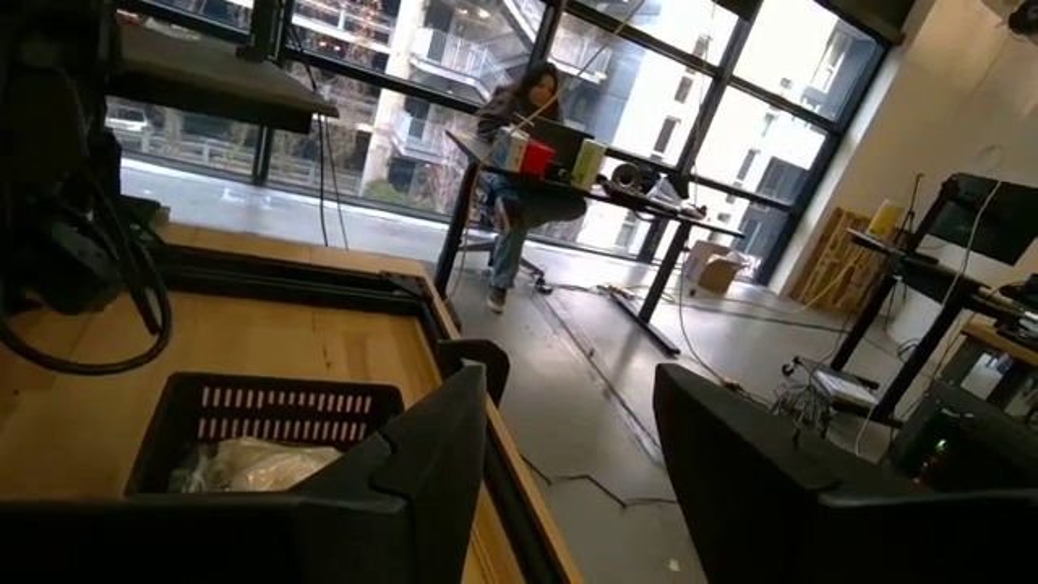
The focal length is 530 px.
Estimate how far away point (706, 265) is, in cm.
448.9
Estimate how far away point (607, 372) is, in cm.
262.2
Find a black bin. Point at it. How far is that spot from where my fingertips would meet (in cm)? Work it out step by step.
Where the fingertips would meet: at (580, 380), depth ≈ 10.9 cm
Black bin: at (214, 407), depth ≈ 36.4 cm
Forward = object depth - fingertip depth = 36.4 - 10.9 = 25.5 cm
Right of the fingertips ≈ -23.1 cm
Down from the fingertips ≈ 6.3 cm
Total distance = √(forward² + right² + down²) = √(25.5² + (-23.1)² + 6.3²) = 35.0 cm
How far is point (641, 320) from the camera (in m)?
3.351
